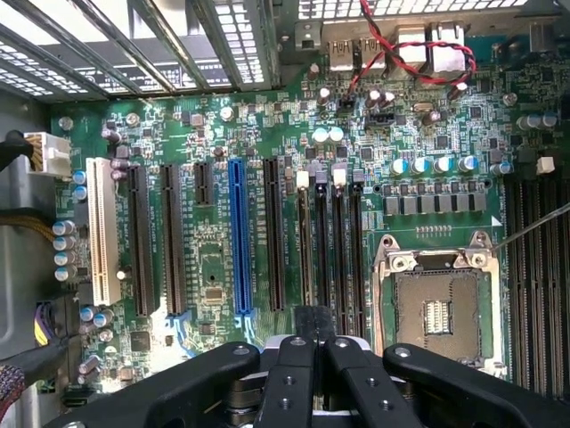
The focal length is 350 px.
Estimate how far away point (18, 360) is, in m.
0.152
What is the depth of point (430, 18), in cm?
17.8
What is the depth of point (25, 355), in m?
0.156
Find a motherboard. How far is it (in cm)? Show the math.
Position in the image: (224, 211)
Edges: (73, 223), (507, 207)
Size in pixels = √((507 − 73)² + (223 − 207)²) = 434 px
Real size ≈ 26.7 cm
Distance from the camera = focal length × real size ÷ size in pixels = 350 × 26.7 ÷ 434 = 21.5 cm
